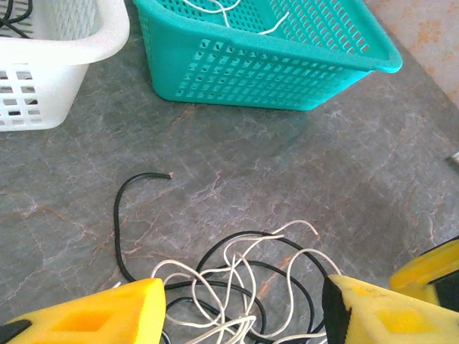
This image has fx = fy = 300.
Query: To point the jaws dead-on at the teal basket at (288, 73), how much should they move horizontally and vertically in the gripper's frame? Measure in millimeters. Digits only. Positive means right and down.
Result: (41, -43)
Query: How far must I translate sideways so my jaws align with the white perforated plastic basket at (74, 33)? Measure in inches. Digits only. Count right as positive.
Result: -4.7
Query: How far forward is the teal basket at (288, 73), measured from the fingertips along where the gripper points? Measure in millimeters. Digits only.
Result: 218
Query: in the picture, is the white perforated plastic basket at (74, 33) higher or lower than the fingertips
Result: higher
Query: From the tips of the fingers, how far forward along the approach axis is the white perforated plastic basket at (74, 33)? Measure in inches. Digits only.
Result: 6.4
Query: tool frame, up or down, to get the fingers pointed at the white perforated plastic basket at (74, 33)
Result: up
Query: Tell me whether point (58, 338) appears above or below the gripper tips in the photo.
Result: below
